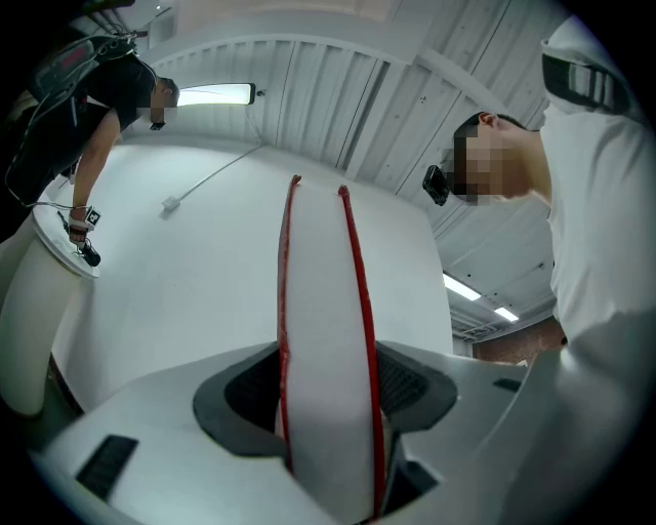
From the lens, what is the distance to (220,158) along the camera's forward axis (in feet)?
3.840

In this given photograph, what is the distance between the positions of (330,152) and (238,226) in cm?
130.0

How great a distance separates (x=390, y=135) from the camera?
1.180 m

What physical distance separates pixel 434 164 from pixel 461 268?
1713 millimetres

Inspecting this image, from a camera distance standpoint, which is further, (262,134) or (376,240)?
(262,134)

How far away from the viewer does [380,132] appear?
1.183m

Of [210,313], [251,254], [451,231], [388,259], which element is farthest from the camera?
[451,231]

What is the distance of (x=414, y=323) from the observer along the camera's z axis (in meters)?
0.776

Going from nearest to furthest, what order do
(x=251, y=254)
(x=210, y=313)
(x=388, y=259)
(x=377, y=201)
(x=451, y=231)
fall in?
(x=210, y=313) → (x=251, y=254) → (x=388, y=259) → (x=377, y=201) → (x=451, y=231)

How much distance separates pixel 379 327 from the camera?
0.712 meters

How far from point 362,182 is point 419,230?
774mm

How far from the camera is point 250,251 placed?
0.750 meters

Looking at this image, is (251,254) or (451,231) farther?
(451,231)

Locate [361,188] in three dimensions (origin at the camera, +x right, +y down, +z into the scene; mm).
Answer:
(334, -746, 1437)

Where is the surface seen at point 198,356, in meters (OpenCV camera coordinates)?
(-0.500, 0.362, 0.440)

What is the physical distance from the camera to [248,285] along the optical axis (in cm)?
65.7

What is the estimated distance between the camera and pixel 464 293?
1.832 metres

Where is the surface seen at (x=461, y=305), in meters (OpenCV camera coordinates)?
(2.903, 0.915, 2.681)

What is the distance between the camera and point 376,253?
98.2cm

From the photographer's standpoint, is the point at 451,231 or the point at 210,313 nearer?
the point at 210,313

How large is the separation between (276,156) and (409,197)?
1538 millimetres

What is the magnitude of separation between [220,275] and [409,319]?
1001 millimetres

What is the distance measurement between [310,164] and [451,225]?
186.8 cm
